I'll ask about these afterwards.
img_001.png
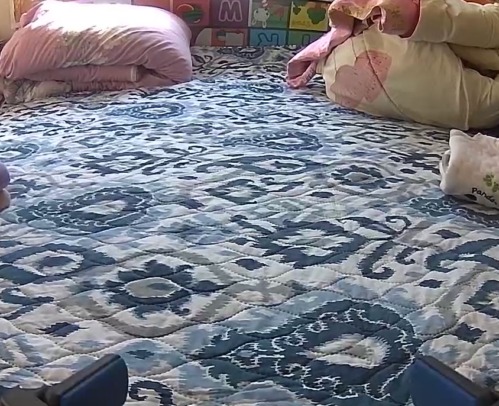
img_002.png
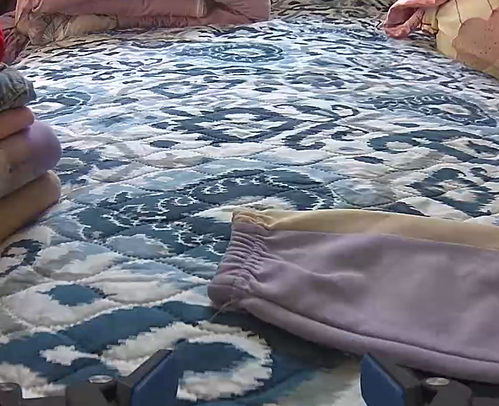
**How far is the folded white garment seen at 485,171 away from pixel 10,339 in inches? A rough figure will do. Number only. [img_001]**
28

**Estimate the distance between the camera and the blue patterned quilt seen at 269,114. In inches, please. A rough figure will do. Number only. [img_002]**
21

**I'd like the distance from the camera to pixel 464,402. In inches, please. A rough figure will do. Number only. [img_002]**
3

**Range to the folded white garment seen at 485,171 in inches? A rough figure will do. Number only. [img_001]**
26

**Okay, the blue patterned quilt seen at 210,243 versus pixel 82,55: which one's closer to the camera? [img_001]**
blue patterned quilt seen at 210,243

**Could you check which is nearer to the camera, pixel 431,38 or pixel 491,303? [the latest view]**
pixel 491,303

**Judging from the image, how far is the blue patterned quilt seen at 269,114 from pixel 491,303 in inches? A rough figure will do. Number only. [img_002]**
14

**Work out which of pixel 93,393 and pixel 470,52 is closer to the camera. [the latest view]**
pixel 93,393

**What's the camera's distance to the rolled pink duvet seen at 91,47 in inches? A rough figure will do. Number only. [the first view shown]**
51

